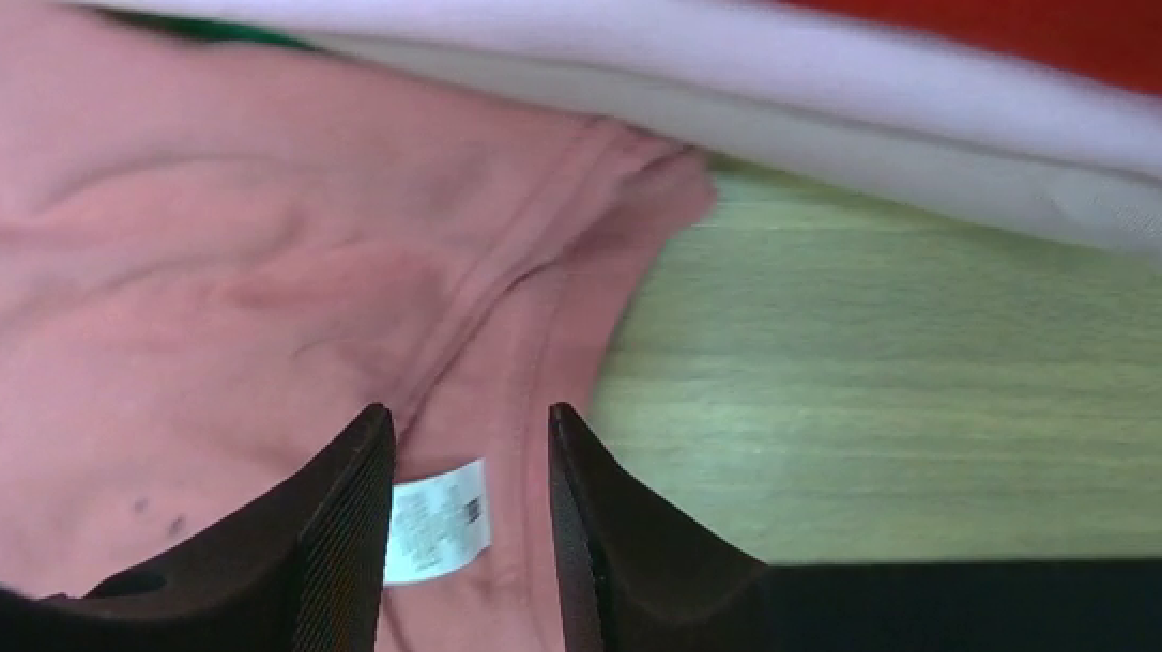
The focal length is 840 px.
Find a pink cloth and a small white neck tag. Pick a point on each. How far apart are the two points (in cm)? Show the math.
Pink cloth: pixel (120, 264), depth ≈ 21.3 cm
Small white neck tag: pixel (439, 516), depth ≈ 21.7 cm
Difference across the image ≈ 10.4 cm
Depth difference = 21.7 − 21.3 = 0.4 cm
Distance = √(difference across the image² + depth difference²) = √(10.4² + 0.4²) = 10.4 cm
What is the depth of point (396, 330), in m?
0.211
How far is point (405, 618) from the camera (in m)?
0.228
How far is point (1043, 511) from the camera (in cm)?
20.6
